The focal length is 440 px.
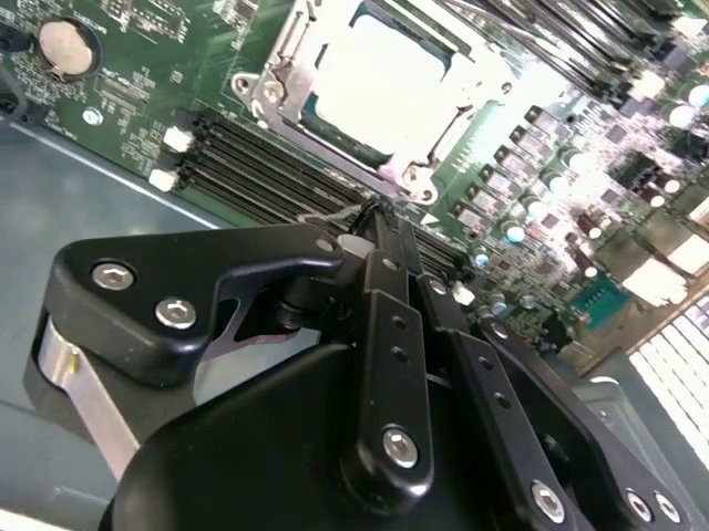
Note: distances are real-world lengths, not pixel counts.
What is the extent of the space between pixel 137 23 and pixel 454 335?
6.81 inches

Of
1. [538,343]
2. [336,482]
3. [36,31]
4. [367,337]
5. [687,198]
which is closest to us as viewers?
[336,482]

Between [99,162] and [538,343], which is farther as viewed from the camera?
[538,343]

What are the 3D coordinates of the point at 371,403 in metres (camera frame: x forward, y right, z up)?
(0.070, 0.003, -0.023)

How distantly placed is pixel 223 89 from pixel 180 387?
0.148 m

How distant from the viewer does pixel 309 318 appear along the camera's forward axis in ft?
0.370

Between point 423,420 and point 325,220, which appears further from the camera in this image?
point 325,220

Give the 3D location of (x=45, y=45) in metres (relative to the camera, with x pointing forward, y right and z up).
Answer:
(0.173, -0.123, 0.086)

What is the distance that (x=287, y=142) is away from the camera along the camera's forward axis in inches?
7.66

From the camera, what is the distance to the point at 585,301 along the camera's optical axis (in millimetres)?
232

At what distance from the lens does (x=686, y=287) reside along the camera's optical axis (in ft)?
0.634

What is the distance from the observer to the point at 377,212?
15.8 cm

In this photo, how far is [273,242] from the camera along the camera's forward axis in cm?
10.6

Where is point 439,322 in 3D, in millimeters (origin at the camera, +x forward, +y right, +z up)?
(109, 21, -15)

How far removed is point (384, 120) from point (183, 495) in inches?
6.31

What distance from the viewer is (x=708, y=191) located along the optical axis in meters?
0.190

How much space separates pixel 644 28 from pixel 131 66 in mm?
205

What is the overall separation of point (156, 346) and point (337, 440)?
3.2cm

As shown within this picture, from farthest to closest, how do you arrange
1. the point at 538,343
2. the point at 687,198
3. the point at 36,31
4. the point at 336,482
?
the point at 538,343, the point at 687,198, the point at 36,31, the point at 336,482

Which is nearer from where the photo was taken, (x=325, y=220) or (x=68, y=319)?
(x=68, y=319)

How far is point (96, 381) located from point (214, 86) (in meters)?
0.149

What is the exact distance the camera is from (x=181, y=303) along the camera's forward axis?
0.252ft

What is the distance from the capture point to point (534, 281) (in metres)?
0.231
